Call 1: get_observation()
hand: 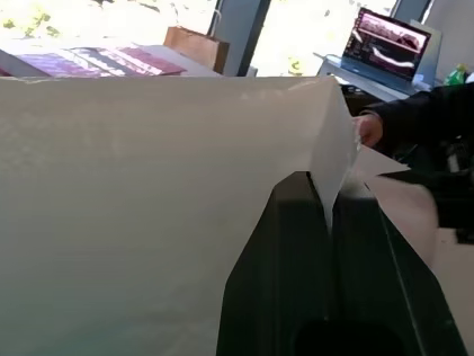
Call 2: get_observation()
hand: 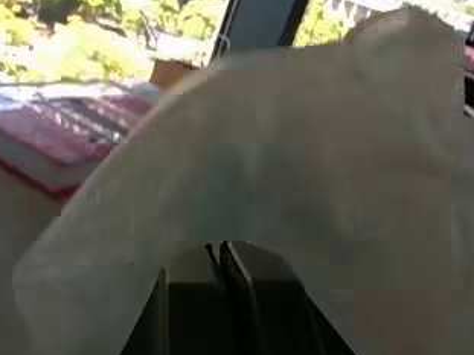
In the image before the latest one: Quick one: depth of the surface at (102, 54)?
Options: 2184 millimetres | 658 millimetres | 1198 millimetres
658 millimetres
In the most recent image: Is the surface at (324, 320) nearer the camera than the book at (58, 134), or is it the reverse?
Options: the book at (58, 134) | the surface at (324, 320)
the surface at (324, 320)
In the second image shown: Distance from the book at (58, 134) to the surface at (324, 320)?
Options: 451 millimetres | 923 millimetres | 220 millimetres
451 millimetres
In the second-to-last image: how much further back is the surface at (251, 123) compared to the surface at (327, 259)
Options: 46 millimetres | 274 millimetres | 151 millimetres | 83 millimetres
46 millimetres
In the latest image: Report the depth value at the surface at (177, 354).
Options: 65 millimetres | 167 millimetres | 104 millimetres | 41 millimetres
65 millimetres
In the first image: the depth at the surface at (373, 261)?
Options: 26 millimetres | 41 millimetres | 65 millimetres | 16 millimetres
65 millimetres
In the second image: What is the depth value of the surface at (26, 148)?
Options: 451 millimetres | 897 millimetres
451 millimetres
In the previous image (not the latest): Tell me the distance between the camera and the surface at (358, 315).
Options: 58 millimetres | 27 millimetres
58 millimetres
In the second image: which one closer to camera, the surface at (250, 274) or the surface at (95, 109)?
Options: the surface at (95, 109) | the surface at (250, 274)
the surface at (250, 274)
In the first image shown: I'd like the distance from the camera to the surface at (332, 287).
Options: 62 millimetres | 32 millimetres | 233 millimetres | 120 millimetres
62 millimetres
